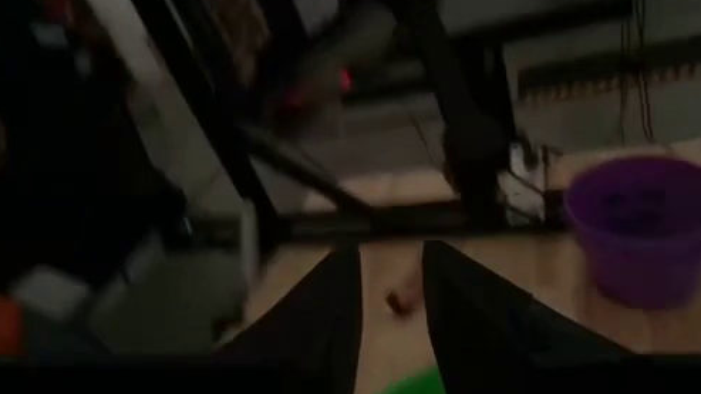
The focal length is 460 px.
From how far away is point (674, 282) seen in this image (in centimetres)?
45.8

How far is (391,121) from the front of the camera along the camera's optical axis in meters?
3.124

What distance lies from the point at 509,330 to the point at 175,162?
377.8 centimetres

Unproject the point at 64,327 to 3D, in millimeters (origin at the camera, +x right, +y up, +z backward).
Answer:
(-611, -279, -986)

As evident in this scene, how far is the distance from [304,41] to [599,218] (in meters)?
4.191

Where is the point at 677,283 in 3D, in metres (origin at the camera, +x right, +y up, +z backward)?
(0.327, -0.087, -0.460)

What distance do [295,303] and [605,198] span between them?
57.3 centimetres

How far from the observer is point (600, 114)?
236.1 cm

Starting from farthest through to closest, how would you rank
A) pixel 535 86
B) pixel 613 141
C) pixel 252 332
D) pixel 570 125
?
pixel 535 86
pixel 570 125
pixel 613 141
pixel 252 332

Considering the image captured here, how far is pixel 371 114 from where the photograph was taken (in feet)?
10.882

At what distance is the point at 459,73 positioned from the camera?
0.600 metres

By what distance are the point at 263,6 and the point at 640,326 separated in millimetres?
4055

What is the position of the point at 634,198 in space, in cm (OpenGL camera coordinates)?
(34.0, -0.2, -54.8)

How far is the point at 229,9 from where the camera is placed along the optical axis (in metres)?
3.557

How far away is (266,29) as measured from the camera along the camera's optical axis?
3.941m

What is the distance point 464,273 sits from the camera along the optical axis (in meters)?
0.085

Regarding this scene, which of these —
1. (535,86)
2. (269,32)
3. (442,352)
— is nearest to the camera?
(442,352)

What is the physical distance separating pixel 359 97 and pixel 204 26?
2732 mm

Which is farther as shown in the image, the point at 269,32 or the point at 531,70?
the point at 269,32

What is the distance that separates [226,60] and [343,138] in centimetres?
120.4

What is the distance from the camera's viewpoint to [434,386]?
378 millimetres

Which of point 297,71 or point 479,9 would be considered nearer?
point 479,9

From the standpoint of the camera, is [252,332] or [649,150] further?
[649,150]
